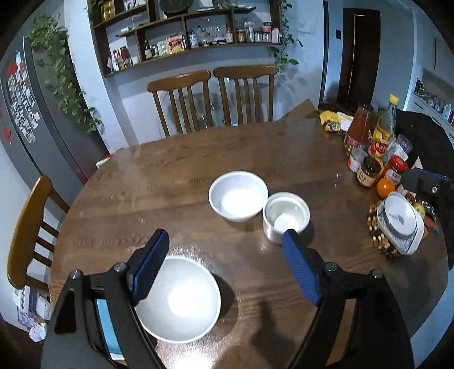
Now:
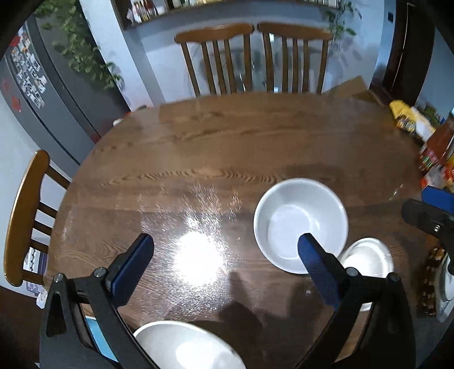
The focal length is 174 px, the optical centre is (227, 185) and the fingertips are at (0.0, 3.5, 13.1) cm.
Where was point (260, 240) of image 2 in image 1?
[216, 208]
